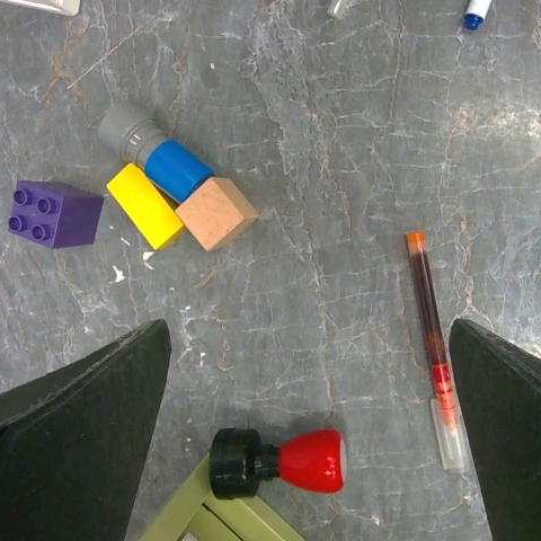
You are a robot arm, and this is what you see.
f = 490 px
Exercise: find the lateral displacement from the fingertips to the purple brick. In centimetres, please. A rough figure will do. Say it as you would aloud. left: fifteen centimetres
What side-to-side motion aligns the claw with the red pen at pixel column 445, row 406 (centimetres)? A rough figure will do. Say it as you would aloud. right: eight centimetres
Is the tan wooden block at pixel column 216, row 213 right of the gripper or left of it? left
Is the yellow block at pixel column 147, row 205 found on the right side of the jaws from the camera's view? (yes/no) no
